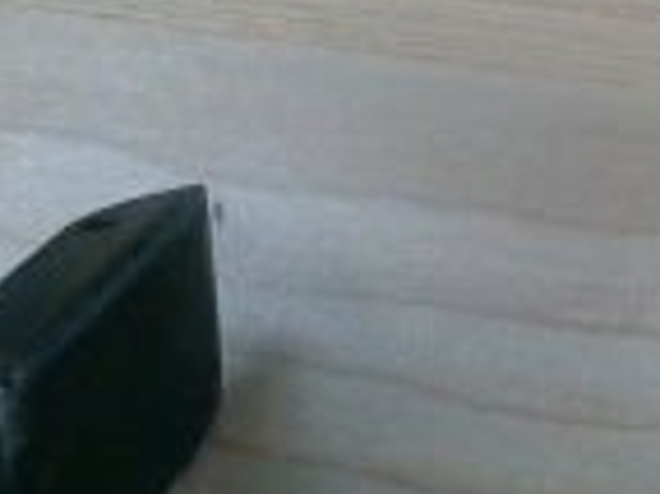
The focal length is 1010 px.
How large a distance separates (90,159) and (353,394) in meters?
0.042

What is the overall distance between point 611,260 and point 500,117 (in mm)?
22

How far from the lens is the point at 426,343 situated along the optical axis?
4.10 inches

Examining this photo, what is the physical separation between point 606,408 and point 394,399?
0.021m

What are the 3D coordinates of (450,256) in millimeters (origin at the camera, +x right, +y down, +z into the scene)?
(13, 1, 108)

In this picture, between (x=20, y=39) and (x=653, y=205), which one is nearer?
(x=653, y=205)

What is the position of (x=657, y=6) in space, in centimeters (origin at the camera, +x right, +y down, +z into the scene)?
(4.0, -2.9, 11.7)

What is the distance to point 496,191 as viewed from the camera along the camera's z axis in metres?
0.110

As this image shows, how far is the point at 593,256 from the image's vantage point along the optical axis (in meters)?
0.105

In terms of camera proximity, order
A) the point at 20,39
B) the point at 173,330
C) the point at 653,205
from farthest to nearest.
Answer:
the point at 20,39 → the point at 653,205 → the point at 173,330

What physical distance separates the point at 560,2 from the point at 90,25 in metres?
0.058

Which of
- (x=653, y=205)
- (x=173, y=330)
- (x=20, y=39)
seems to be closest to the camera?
(x=173, y=330)

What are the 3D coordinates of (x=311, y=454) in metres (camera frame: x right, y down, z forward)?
(-0.001, 0.020, 0.101)

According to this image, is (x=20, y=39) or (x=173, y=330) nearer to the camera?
(x=173, y=330)

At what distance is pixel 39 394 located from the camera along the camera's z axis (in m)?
0.067

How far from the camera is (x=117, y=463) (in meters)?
0.076

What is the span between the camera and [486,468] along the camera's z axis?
0.098 m

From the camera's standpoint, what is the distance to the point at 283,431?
0.103 metres

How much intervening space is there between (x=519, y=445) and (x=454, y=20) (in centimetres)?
5.3

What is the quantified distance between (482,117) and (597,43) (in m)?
0.017

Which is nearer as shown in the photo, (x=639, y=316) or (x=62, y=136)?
(x=639, y=316)

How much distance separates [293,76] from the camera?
0.398 ft

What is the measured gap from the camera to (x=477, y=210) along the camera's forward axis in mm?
110
